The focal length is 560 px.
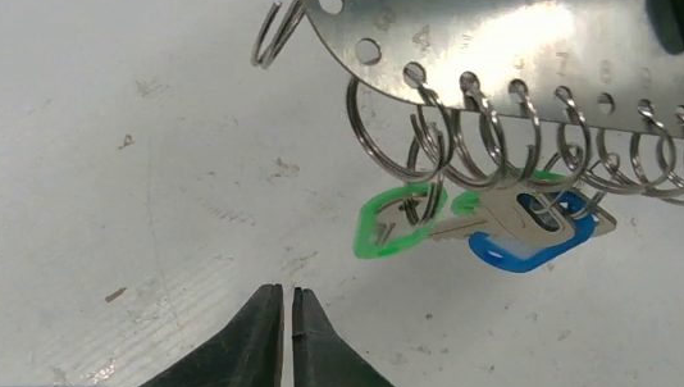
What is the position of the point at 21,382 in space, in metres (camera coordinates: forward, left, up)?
(0.272, 0.168, -0.099)

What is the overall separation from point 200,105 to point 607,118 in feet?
0.921

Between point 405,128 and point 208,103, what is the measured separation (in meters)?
0.131

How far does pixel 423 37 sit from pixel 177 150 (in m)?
0.267

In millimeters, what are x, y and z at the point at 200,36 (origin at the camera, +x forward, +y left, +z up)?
(364, 93, 102)

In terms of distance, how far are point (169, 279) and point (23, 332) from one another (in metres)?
0.081

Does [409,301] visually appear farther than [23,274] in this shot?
Yes

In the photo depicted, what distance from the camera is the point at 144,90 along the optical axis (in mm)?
343

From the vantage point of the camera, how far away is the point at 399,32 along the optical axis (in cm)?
9.3

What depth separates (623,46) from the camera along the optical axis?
0.363 feet

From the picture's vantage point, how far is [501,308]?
0.354m

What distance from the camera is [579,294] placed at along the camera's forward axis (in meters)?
0.371

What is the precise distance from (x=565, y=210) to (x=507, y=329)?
0.240m

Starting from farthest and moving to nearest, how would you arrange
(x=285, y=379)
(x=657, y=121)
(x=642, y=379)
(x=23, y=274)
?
(x=642, y=379) > (x=23, y=274) > (x=657, y=121) > (x=285, y=379)

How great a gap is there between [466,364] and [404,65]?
0.282 meters

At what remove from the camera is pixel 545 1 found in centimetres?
10.4

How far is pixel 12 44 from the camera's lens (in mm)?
331

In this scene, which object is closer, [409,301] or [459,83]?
[459,83]

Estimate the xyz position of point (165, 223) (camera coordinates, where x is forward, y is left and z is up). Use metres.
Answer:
(0.319, 0.103, -0.018)

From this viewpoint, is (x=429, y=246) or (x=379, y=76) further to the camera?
(x=429, y=246)

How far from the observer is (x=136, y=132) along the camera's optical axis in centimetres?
33.2

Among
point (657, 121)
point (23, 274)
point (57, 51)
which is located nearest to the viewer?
point (657, 121)

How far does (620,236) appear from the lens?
0.394 metres
